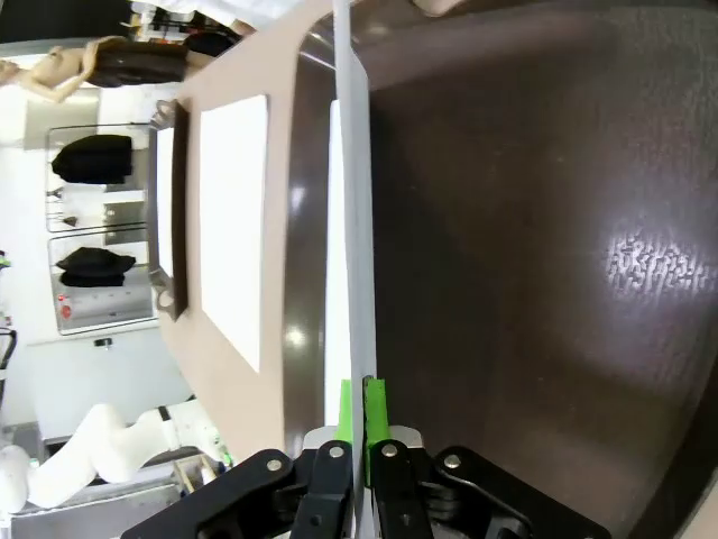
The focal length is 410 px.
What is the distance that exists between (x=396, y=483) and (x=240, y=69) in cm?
45.5

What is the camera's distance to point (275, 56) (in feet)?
1.106

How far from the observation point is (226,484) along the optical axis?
0.089 m

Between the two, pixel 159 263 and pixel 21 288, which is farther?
pixel 21 288

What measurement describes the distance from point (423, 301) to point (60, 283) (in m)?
4.663

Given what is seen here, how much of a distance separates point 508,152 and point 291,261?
175mm

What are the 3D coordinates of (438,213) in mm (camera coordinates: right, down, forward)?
(40, -36, 206)

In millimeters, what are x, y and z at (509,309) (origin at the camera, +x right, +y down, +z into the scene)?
(68, 12, 178)

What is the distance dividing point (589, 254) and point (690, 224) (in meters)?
0.045

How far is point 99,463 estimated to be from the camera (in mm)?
732

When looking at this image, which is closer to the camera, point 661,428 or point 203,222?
point 661,428

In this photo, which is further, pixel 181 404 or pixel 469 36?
pixel 181 404

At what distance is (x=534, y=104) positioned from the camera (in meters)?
0.153

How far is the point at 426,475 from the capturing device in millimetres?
98

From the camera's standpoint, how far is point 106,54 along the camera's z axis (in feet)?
5.020

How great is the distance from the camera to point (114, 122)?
3356mm

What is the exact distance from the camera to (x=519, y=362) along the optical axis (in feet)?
0.576
